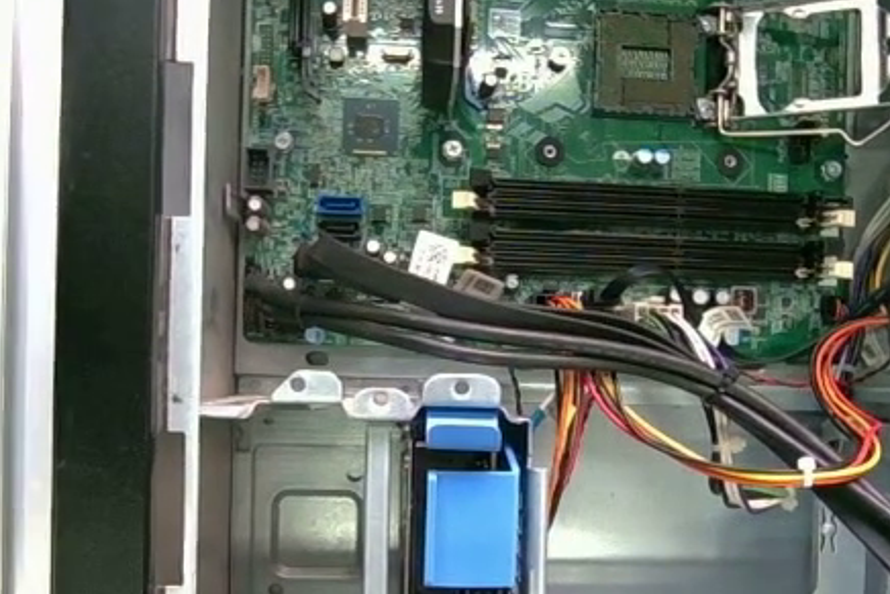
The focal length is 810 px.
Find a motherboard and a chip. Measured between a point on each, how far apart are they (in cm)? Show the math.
Motherboard: at (484, 70), depth ≈ 32.4 cm
Chip: at (372, 121), depth ≈ 31.9 cm
Gap in the image plane ≈ 5.0 cm
Depth gap = 32.4 − 31.9 = 0.5 cm
Distance = √(gap in the image plane² + depth gap²) = √(5.0² + 0.5²) = 5.0 cm
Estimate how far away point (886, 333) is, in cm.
32.0
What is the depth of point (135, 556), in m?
0.160
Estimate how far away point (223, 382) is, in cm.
29.4
